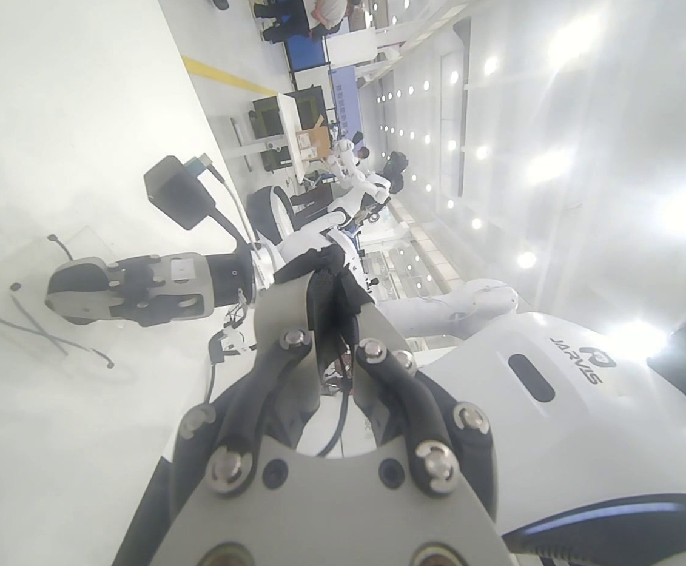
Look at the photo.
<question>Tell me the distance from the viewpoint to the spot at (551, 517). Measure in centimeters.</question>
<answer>28.3 cm</answer>
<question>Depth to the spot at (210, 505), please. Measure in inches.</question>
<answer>2.1 in</answer>
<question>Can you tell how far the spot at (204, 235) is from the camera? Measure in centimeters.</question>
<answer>53.6 cm</answer>
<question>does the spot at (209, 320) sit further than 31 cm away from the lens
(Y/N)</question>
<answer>Y</answer>
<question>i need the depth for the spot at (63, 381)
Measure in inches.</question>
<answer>9.9 in</answer>
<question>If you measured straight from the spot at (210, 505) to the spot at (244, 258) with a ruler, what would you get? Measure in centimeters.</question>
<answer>23.5 cm</answer>
